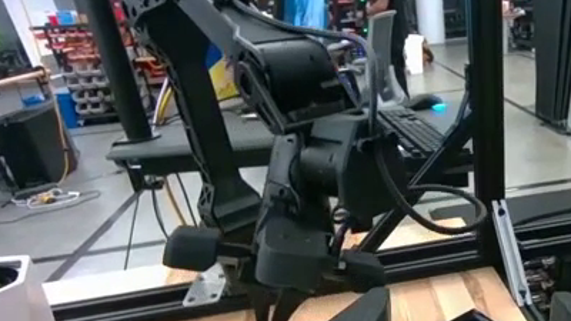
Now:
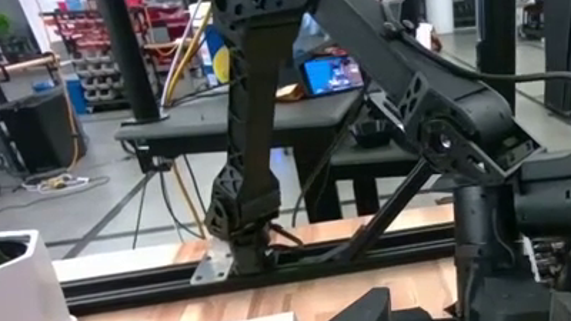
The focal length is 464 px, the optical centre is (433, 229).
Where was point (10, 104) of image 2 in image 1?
[0, 119]
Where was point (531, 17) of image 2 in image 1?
[522, 28]
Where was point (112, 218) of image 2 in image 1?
[103, 234]
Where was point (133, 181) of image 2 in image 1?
[124, 196]
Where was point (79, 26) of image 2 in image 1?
[69, 40]
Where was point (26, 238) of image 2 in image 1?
[17, 264]
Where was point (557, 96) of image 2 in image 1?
[548, 105]
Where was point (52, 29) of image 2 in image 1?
[42, 43]
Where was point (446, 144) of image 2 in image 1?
moved
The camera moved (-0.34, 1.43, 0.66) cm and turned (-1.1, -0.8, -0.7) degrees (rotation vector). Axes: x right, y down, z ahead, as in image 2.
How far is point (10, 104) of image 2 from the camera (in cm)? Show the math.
Same point in image 1: (0, 119)
Lens distortion: too large to triangulate
Depth by eye ≈ 365.0 cm
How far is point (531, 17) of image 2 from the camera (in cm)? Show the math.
Same point in image 1: (522, 28)
Lens distortion: small
Without the rotation = (522, 28) rotated by (1.1, 0.8, 0.7) degrees = (532, 18)
Shift in x = 532 - 531 = 1 px, too small to triangulate
Depth by eye ≈ 495.7 cm
